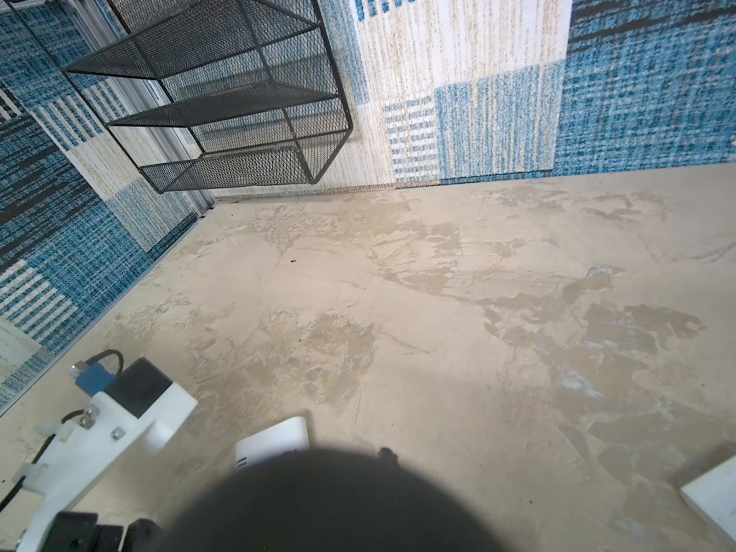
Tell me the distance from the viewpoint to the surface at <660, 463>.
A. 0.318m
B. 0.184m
B.
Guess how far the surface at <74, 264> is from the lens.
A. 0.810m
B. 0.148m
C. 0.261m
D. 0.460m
D.
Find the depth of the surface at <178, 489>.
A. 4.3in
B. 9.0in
B.
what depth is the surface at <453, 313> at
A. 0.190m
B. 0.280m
B.
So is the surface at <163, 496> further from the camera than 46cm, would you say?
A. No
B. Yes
A.
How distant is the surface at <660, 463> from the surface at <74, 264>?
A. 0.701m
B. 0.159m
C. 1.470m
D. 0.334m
A.
